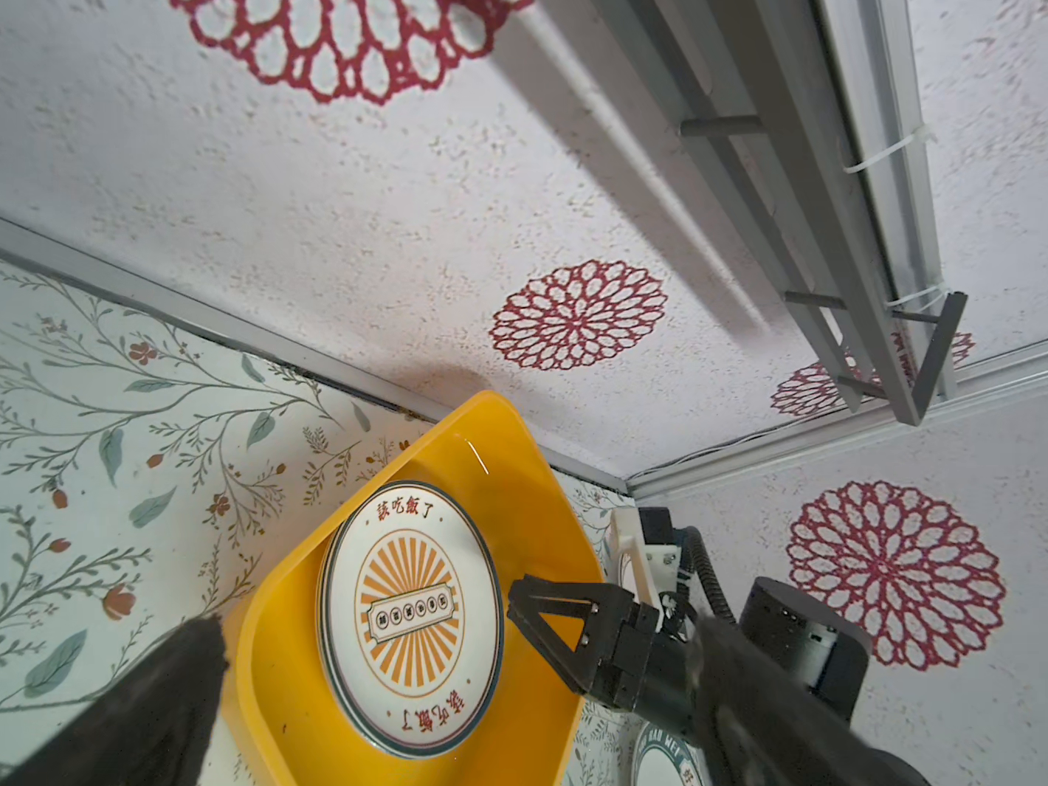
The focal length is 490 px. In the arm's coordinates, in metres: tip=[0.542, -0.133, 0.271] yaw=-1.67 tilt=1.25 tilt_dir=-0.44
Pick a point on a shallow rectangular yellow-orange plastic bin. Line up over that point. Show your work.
Shallow rectangular yellow-orange plastic bin: pixel (311, 758)
Going straight down, the gripper lands at: (70, 720)
Error right in the image ≈ 0.138 m
Error up in the image ≈ -0.015 m
Image right, in the arm's axes = (cos(yaw), sin(yaw)) = (cos(-1.67), sin(-1.67)) = (-0.099, -0.995)
Image up, in the arm's axes = (-sin(yaw), cos(yaw)) = (0.995, -0.099)
Move = error right × image right + error up × image up = 0.138 × (-0.099, -0.995) + (-0.015) × (0.995, -0.099) = (-0.029, -0.136) m
Target = tip + move = (0.542, -0.133) + (-0.029, -0.136) = (0.513, -0.269) m
Distance to move = √((-0.029)² + (-0.136)²) = 0.139 m
Lined up already (within 0.02 m)? 0.139 ≥ 0.02, so no
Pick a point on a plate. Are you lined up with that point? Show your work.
Plate: pixel (409, 589)
Going straight down, the gripper lands at: (70, 720)
Error right in the image ≈ 0.196 m
Error up in the image ≈ 0.085 m
Image right, in the arm's axes = (cos(yaw), sin(yaw)) = (cos(-1.67), sin(-1.67)) = (-0.099, -0.995)
Image up, in the arm's axes = (-sin(yaw), cos(yaw)) = (0.995, -0.099)
Move = error right × image right + error up × image up = 0.196 × (-0.099, -0.995) + 0.085 × (0.995, -0.099) = (0.065, -0.203) m
Target = tip + move = (0.542, -0.133) + (0.065, -0.203) = (0.607, -0.336) m
Distance to move = √(0.065² + (-0.203)²) = 0.213 m
Lined up (within 0.02 m)? 0.213 ≥ 0.02, so no
